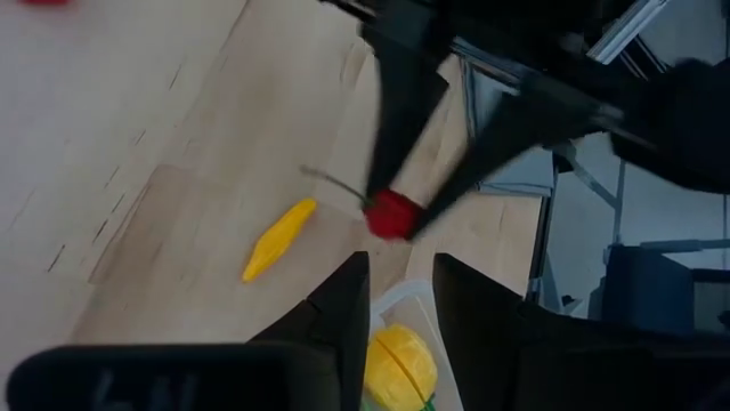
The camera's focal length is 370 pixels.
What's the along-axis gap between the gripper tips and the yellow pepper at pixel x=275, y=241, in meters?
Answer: 0.110 meters.
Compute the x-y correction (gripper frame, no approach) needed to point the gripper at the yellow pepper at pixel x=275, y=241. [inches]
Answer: Left: 2.7 inches; down: 1.6 inches.
